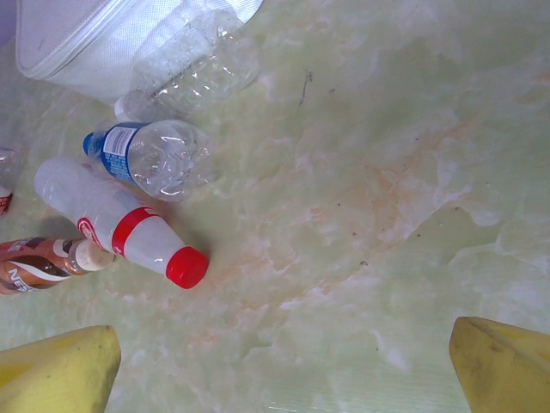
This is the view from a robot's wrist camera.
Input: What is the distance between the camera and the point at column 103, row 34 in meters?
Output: About 0.260 metres
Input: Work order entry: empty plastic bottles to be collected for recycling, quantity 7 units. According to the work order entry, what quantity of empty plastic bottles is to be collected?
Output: The work order specifies a quantity of 7 units.
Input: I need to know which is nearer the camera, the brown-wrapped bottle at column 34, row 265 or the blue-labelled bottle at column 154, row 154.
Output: The blue-labelled bottle
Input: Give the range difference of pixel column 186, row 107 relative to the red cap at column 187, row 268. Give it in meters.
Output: About 0.042 metres
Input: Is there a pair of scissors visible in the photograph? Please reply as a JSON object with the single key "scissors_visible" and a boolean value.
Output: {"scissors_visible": false}
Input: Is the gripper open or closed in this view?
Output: The gripper is open.
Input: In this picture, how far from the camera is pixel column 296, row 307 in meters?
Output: About 0.230 metres
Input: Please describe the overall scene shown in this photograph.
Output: Several plastic bottles lie on their sides on a pale green, marble-patterned surface, next to a white item with a zip. The bottles include a clear one with a blue label, a whitish one with a red cap and a brown-wrapped one. Two yellow gripper fingers are visible at the lower edge of the view.
